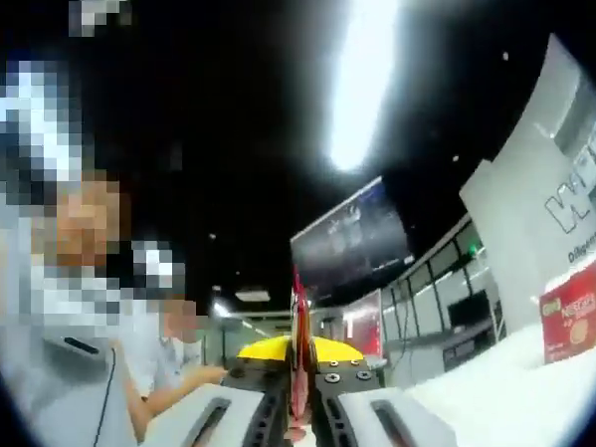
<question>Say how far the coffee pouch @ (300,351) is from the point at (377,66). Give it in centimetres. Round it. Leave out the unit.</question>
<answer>182</answer>
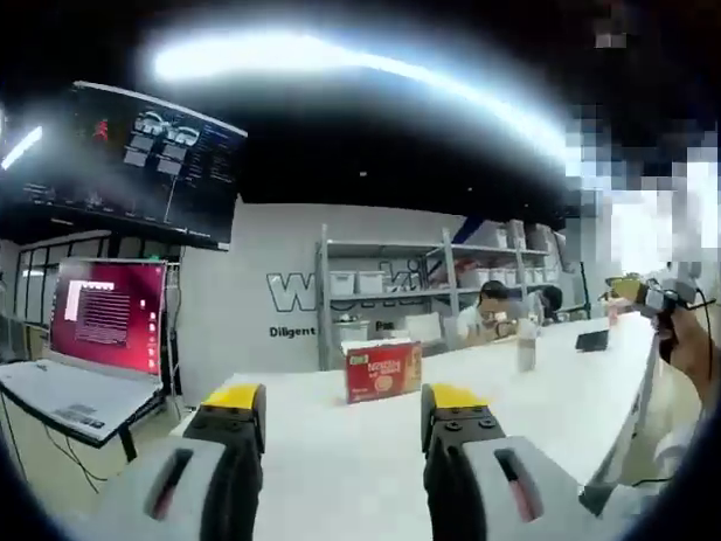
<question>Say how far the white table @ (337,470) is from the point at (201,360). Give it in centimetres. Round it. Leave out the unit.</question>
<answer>262</answer>
